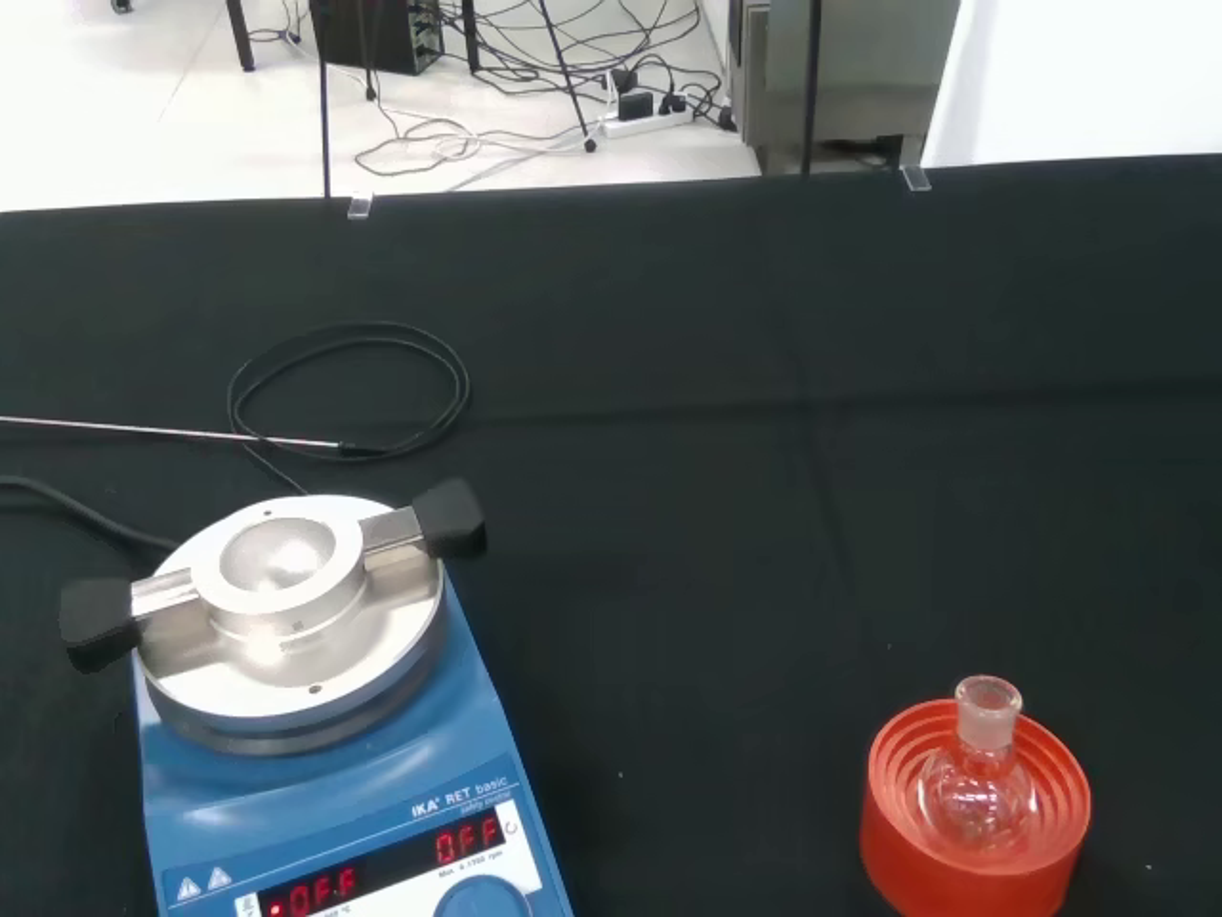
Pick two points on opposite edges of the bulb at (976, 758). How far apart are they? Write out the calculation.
True span ~ 7.6 cm
Opposite edges: (976, 677), (976, 851)
Span in pixels = 851 - 677 = 174 px
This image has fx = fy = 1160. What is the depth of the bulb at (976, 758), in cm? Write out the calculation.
Distance from the camera = focal length * true span / span in pixels = 1160 * 7.6 / 174 = 50.7 cm
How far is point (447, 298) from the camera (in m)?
0.921
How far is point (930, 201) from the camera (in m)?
1.025
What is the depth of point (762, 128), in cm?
256.3
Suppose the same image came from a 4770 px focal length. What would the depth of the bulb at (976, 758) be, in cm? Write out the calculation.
Distance from the camera = focal length * true span / span in pixels = 4770 * 7.6 / 174 = 208.3 cm
